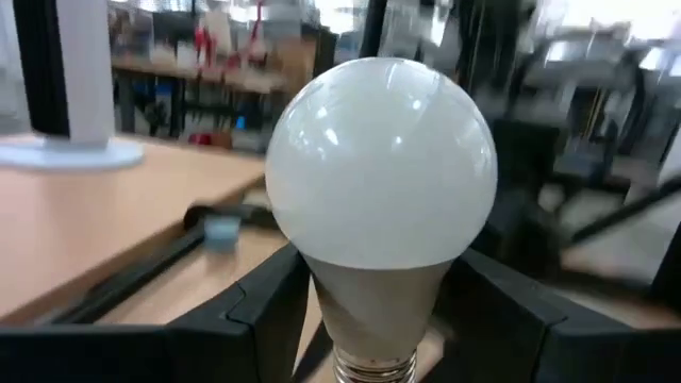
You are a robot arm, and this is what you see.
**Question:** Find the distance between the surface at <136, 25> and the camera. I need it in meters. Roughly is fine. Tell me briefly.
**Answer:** From the viewpoint of this photo, the surface at <136, 25> is 3.06 m away.

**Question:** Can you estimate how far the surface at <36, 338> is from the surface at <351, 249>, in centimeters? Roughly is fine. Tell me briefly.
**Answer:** The surface at <351, 249> and the surface at <36, 338> are 5 cm apart.

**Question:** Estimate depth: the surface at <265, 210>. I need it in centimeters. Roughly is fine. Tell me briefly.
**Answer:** The surface at <265, 210> sits 67 cm from the camera.

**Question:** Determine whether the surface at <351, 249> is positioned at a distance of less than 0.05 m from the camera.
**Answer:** no

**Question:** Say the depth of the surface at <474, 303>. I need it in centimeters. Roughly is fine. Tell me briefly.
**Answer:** Relative to the camera, the surface at <474, 303> sits at a depth of 8 cm.

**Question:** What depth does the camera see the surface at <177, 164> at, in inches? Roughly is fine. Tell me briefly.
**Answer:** Along the camera's viewing axis, the surface at <177, 164> is 37 in out.

